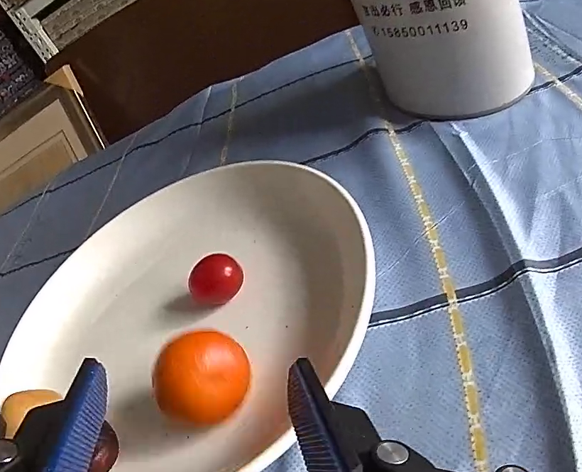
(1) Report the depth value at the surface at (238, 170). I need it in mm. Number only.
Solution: 313
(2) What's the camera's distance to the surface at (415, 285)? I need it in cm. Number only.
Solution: 22
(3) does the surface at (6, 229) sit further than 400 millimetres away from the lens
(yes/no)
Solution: Yes.
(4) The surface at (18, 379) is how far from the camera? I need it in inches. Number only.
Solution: 10
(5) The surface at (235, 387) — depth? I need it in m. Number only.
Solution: 0.18
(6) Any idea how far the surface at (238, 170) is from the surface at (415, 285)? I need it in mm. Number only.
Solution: 155
